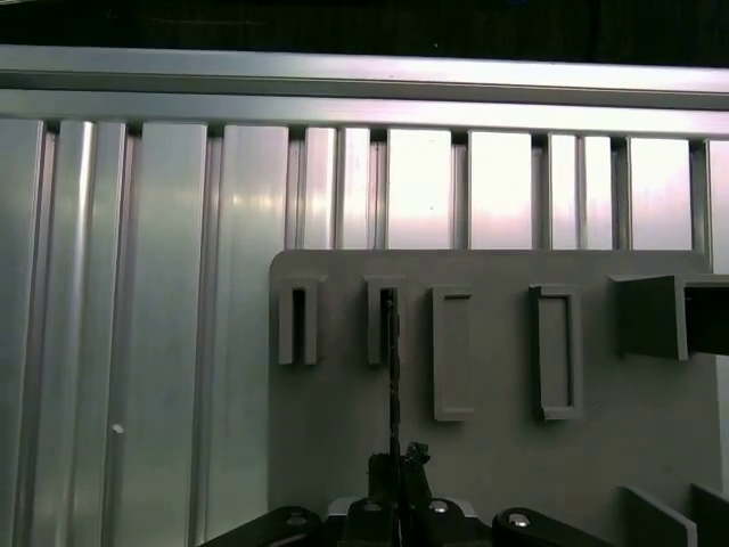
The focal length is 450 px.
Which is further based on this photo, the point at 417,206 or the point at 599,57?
the point at 599,57

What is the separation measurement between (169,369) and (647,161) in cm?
25.1

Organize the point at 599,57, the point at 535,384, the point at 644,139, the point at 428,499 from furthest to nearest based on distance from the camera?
the point at 599,57, the point at 644,139, the point at 535,384, the point at 428,499

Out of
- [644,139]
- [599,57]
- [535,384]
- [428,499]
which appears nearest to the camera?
[428,499]

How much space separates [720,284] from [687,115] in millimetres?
98

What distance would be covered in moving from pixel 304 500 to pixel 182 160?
0.168 m

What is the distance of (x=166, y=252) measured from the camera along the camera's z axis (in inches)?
8.31

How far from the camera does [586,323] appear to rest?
20.8cm

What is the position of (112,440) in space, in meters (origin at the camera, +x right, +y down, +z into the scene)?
(-0.115, 0.074, 0.206)

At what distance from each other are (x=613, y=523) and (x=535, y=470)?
4.3 centimetres

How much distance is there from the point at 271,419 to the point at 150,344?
0.217ft

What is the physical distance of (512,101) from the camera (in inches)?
8.68

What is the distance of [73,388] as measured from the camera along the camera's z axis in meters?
0.206

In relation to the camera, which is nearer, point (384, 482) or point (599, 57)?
point (384, 482)

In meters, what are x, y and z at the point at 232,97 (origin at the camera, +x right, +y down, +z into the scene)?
(-0.063, -0.088, 0.216)

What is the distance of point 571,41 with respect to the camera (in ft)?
3.405

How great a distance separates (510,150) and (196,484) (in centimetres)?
21.6

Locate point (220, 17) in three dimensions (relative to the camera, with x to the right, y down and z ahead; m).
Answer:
(-0.329, -0.604, 1.031)

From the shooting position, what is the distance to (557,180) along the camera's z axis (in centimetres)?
21.9

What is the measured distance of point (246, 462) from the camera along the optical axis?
20.5cm

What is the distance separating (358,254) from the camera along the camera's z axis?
0.682 ft

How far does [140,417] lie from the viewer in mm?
206

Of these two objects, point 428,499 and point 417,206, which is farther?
point 417,206
